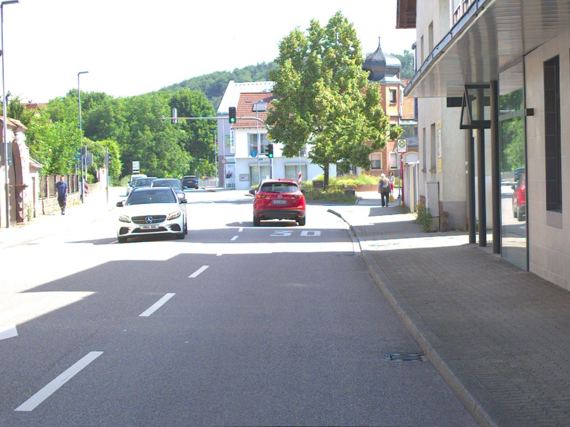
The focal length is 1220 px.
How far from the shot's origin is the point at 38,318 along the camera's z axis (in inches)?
553

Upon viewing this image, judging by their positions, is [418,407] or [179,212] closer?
[418,407]

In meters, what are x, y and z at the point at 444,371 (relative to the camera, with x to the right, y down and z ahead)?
(1.31, 1.30, 10.08)

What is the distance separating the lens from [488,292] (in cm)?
1555

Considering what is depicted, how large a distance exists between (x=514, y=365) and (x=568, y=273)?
6.19 metres

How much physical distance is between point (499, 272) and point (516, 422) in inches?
430

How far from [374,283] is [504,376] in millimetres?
10161

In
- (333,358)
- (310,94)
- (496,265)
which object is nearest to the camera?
(333,358)

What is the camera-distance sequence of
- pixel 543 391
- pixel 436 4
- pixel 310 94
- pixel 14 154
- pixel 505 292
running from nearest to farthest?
pixel 543 391 < pixel 505 292 < pixel 436 4 < pixel 14 154 < pixel 310 94

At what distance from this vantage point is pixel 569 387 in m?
8.49

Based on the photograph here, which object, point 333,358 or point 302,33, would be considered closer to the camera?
point 333,358

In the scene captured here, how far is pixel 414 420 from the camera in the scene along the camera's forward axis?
794 cm

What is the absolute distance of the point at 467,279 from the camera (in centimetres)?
1753

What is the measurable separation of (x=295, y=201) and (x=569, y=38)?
26.8 m

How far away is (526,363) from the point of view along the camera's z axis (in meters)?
9.67

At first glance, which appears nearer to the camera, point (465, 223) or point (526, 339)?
point (526, 339)

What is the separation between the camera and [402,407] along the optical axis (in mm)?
8405

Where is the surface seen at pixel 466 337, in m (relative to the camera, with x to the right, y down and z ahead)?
(1.70, 1.15, 11.39)

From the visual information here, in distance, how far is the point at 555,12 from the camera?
12.6 m

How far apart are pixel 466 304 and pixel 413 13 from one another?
2839cm

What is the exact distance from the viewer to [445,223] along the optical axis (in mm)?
34312

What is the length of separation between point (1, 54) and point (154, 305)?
100 feet

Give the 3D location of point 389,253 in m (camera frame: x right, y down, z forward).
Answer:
(2.17, 0.82, 25.38)
